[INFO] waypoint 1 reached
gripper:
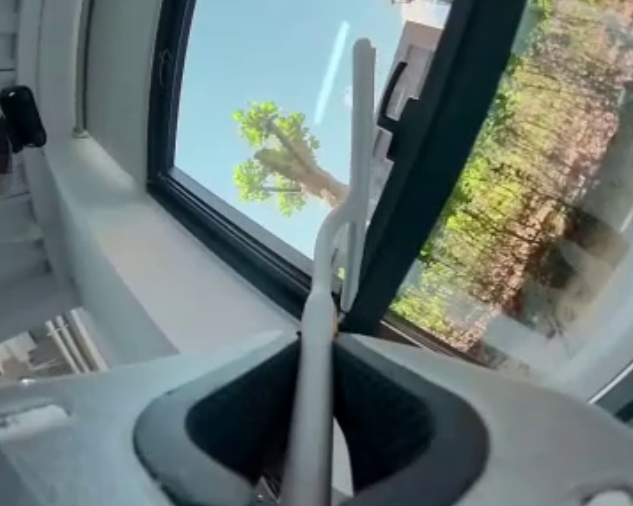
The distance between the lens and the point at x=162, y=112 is sixty-six centimetres.
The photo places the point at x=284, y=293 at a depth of sixty-three centimetres.
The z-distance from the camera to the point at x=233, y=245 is sixty-eight centimetres.
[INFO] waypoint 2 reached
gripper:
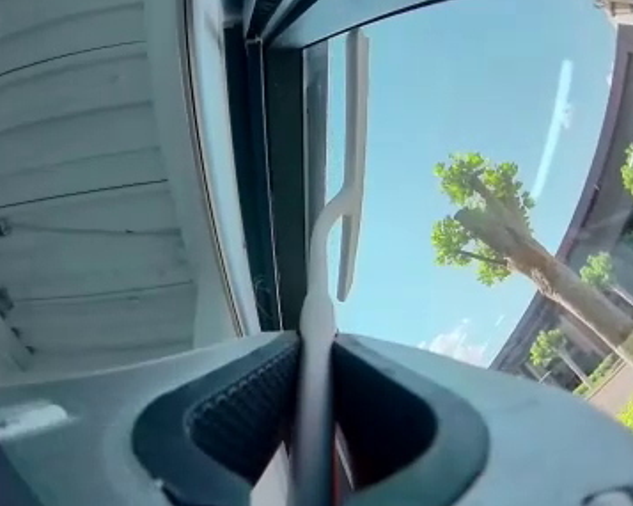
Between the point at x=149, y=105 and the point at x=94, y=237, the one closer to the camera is the point at x=149, y=105.
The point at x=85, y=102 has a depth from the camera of ninety centimetres.
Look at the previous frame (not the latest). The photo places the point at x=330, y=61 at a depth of forty-four centimetres.
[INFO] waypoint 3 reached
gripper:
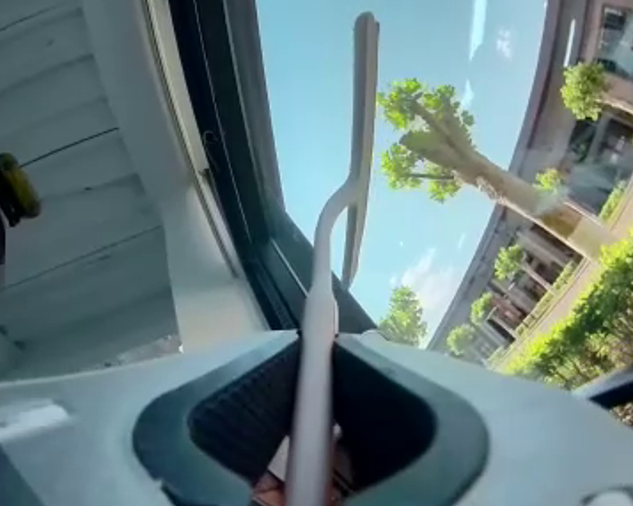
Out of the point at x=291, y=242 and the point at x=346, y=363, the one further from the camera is the point at x=291, y=242.
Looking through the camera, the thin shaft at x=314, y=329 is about eleven centimetres away.
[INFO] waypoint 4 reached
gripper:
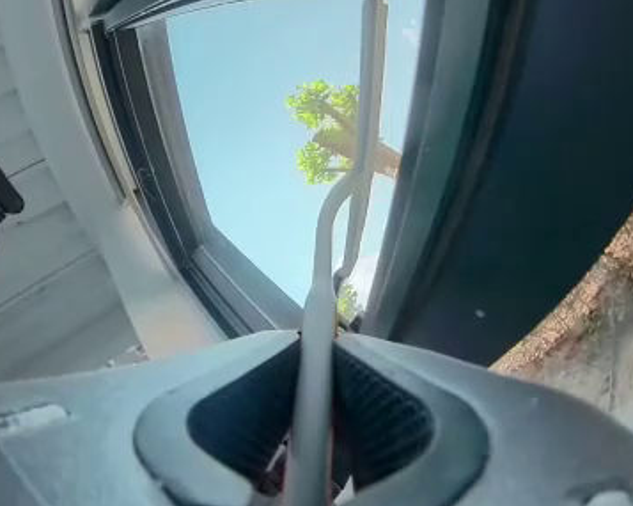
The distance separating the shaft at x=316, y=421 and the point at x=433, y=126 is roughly thirteen centimetres.
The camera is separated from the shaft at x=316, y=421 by nine centimetres.
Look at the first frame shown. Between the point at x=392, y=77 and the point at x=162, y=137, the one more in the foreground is the point at x=392, y=77.
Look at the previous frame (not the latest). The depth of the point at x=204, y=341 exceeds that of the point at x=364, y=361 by fifty-eight centimetres.
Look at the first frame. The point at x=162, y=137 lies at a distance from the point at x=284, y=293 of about sixty centimetres.
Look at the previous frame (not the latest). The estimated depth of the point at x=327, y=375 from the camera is eleven centimetres.
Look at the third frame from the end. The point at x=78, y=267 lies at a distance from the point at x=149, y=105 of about one hundred nine centimetres.
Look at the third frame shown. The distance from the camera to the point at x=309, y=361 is eleven centimetres.
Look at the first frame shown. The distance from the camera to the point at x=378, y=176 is forty-seven centimetres.
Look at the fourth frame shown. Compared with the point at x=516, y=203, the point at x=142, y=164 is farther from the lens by fifty-one centimetres.
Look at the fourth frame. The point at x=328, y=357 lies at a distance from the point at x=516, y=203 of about ten centimetres.
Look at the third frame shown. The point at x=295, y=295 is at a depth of sixty-seven centimetres.
